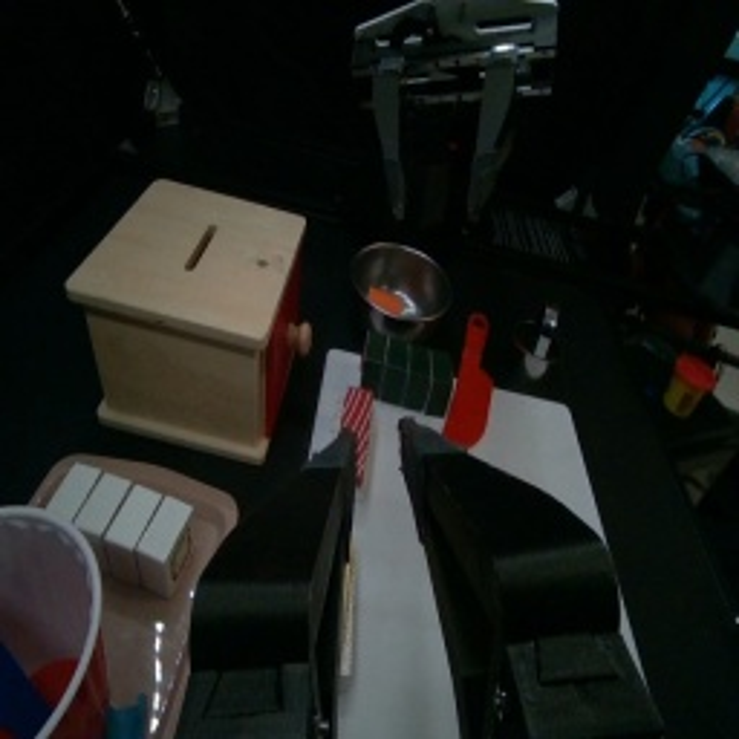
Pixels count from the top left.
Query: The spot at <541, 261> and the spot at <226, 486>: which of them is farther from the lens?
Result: I'd go with the spot at <541, 261>.
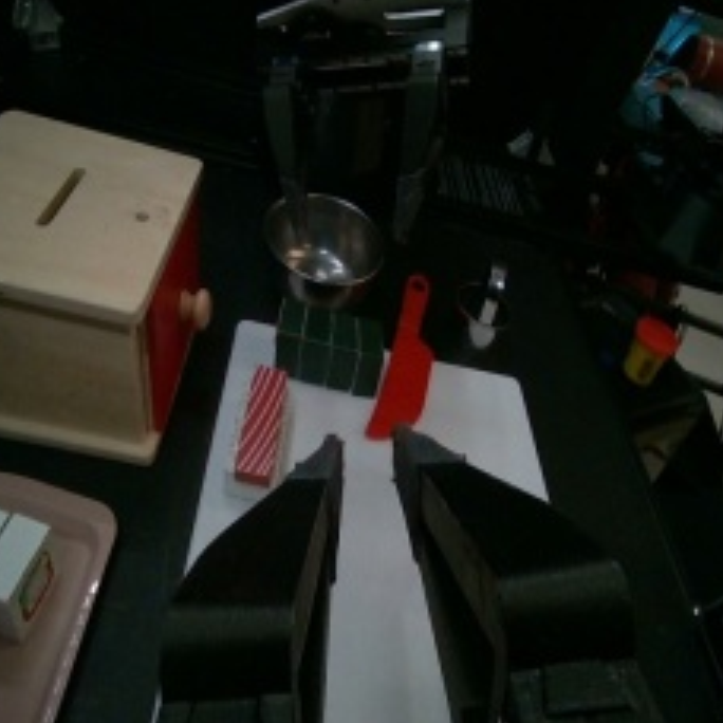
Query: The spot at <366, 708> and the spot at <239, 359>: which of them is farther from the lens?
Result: I'd go with the spot at <239, 359>.
